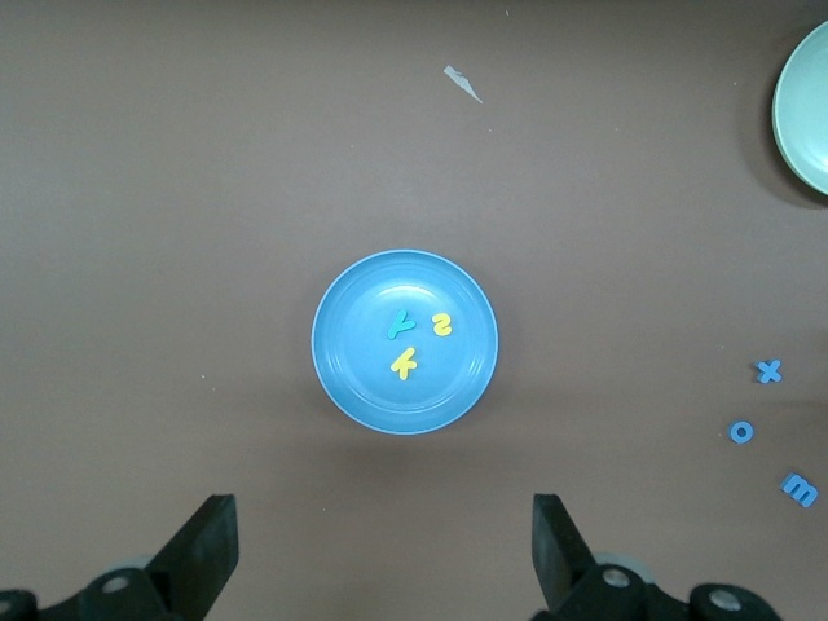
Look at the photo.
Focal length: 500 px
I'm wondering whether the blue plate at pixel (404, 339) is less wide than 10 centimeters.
no

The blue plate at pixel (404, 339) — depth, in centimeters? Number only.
54.6

